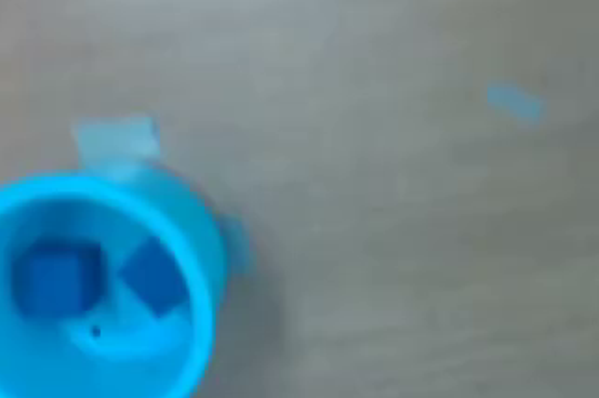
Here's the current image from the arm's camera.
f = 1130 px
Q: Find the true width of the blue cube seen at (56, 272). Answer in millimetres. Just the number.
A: 34
